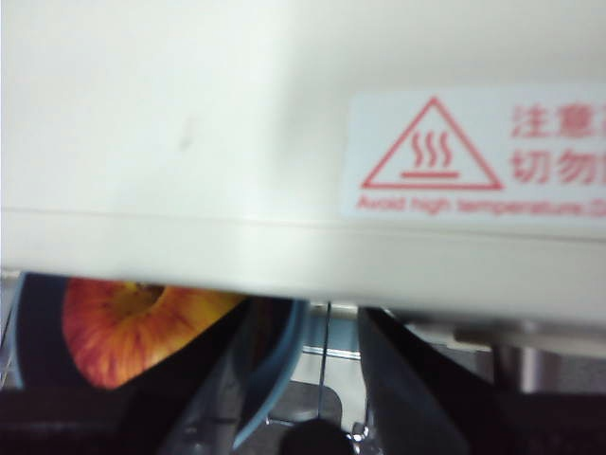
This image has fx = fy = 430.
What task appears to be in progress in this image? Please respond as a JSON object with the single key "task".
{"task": "handling a container of food beside a heated appliance"}

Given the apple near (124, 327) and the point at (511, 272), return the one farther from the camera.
The apple near (124, 327), I'd say.

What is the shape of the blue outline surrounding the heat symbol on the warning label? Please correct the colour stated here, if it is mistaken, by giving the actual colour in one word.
Red

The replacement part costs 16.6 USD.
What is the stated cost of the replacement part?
The replacement part costs 16.6 USD.

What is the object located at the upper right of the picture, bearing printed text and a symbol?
A high-temperature warning label

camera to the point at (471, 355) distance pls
The depth is 24.5cm.

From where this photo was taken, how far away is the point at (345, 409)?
The camera is 25.5cm from the point at (345, 409).

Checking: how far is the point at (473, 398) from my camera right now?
Close to 6.8cm.

